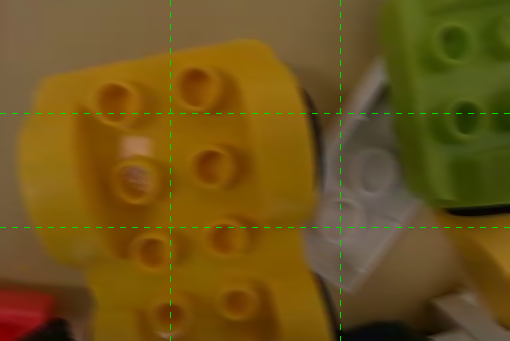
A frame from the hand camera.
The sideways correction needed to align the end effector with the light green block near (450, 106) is 47 mm to the right.
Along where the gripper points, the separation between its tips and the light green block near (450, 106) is 7 mm.
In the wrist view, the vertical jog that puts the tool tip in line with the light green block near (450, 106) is 59 mm up.
